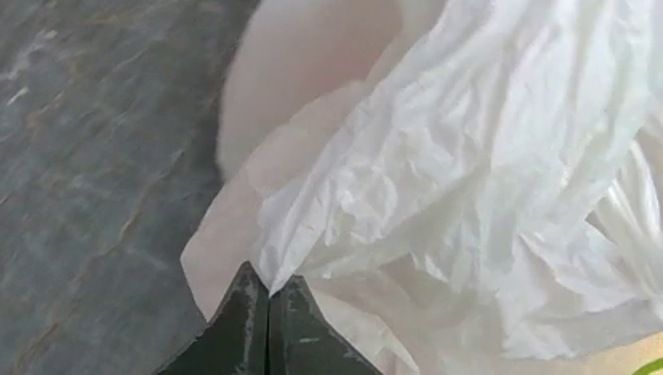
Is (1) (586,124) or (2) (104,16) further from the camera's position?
(2) (104,16)

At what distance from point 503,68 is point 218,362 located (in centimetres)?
8.3

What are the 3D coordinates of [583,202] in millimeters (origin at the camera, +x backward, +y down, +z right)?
(-150, 3, 53)

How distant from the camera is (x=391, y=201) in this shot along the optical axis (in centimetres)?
13.4

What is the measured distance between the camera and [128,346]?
0.302 metres

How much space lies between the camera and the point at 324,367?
90 millimetres

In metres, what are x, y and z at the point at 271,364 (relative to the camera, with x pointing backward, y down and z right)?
(-0.095, 0.024, -0.008)

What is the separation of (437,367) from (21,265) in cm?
22.0

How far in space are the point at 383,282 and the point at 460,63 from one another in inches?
1.83

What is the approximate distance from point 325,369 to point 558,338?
0.088 m

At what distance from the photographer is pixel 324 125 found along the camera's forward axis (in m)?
0.152

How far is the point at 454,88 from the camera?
0.137m

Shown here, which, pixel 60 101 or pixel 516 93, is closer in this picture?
pixel 516 93

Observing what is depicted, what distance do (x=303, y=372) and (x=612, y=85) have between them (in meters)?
0.098

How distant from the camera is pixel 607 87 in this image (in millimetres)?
149

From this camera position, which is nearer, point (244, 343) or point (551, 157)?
point (244, 343)

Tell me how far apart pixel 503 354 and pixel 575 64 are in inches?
2.61

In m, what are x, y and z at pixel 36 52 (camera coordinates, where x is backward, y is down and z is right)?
(-0.326, -0.065, -0.143)

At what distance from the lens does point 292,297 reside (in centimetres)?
12.0

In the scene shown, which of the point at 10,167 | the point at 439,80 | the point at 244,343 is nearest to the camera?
the point at 244,343

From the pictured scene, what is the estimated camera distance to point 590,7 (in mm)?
146

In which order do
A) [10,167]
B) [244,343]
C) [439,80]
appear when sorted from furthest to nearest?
[10,167]
[439,80]
[244,343]

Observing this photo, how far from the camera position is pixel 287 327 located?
106mm
